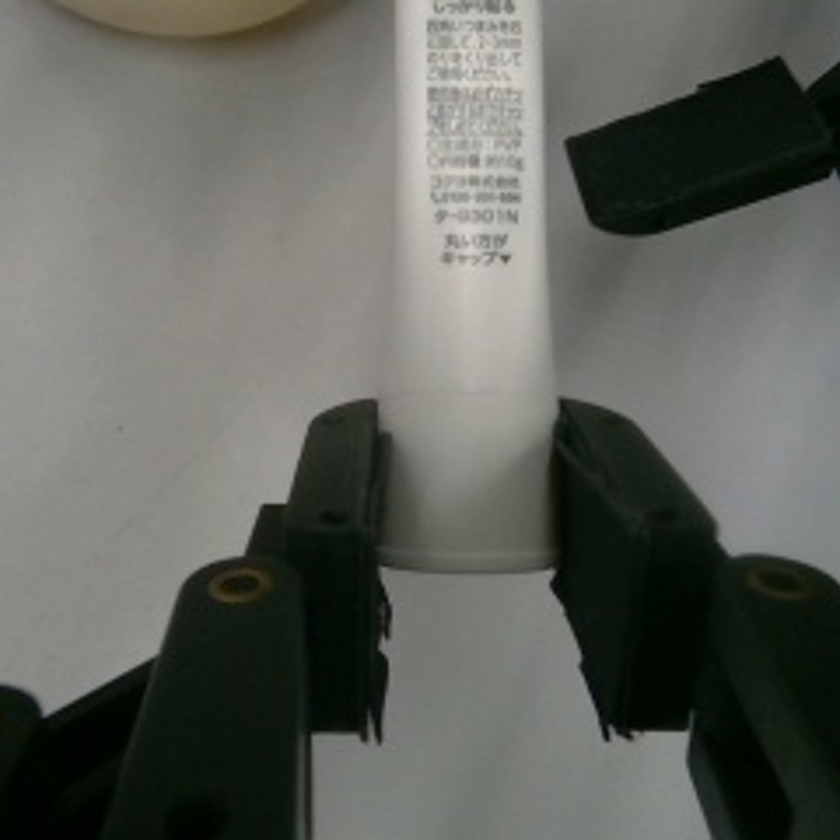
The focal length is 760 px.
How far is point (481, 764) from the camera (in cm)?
16.8
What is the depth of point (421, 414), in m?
0.081
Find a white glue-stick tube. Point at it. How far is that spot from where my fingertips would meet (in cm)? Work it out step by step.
Where the fingertips would meet: at (453, 470), depth ≈ 11.4 cm
White glue-stick tube: at (467, 400), depth ≈ 8.0 cm
Forward = object depth - fingertip depth = 8.0 - 11.4 = -3.4 cm
Right of the fingertips ≈ -0.1 cm
Down from the fingertips ≈ -1.0 cm
Distance = sqrt(forward^2 + right^2 + down^2) = sqrt((-3.4)^2 + (-0.1)^2 + (-1.0)^2) = 3.5 cm
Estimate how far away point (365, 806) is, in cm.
16.3
